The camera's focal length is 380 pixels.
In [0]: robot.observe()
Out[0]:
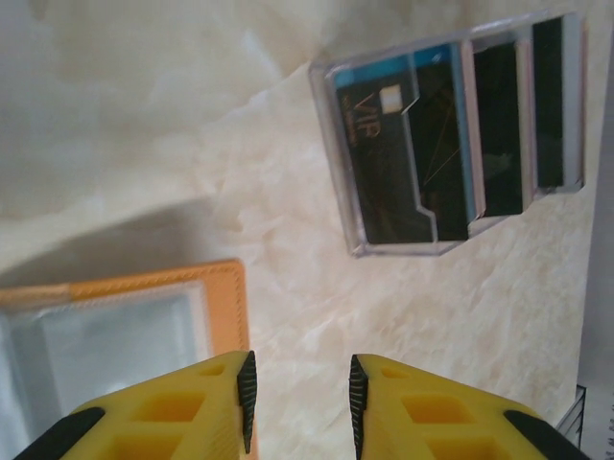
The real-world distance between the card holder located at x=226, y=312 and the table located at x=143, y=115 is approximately 8.0 centimetres.
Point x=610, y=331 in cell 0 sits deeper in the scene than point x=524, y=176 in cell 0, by 34.9 centimetres.
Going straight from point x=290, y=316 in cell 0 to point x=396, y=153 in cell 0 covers 9.8 centimetres.
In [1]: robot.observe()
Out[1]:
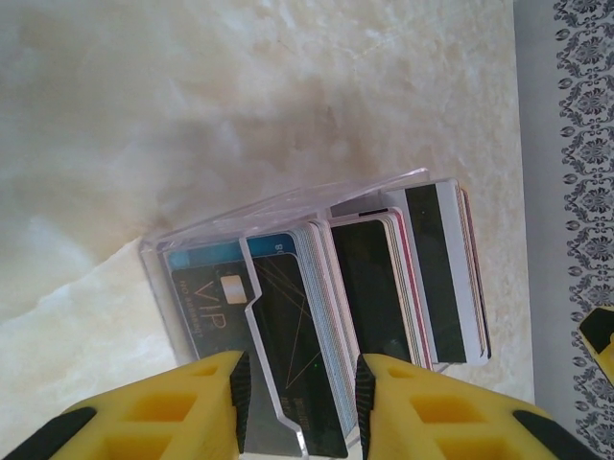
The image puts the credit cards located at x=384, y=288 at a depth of 15.0 centimetres.
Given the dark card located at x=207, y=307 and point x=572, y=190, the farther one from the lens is point x=572, y=190.
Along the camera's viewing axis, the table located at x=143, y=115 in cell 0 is 14.0 centimetres out.
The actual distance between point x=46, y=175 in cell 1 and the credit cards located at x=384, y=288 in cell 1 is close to 12.9 centimetres.
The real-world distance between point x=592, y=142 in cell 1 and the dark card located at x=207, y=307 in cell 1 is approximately 51.8 centimetres.
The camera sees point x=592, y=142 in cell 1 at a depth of 45.5 centimetres.
